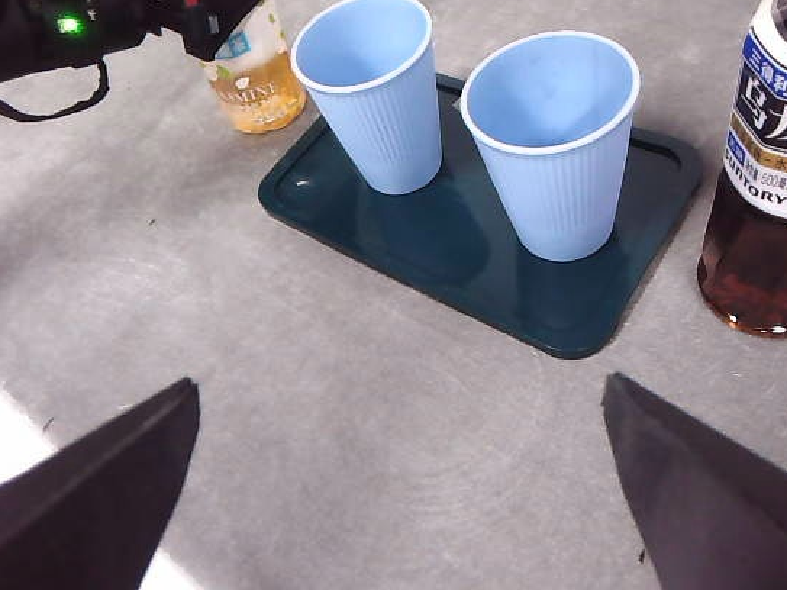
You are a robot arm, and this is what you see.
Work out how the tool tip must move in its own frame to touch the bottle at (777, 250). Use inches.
right 6.2in / down 1.2in / forward 5.9in

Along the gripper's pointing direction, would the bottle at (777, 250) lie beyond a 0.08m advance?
yes

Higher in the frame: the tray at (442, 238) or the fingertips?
the tray at (442, 238)

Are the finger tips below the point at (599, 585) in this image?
no

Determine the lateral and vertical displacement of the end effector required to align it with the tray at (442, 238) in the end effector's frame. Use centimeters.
right 2.5cm / down 7.5cm

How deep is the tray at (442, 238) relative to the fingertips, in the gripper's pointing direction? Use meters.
0.277m

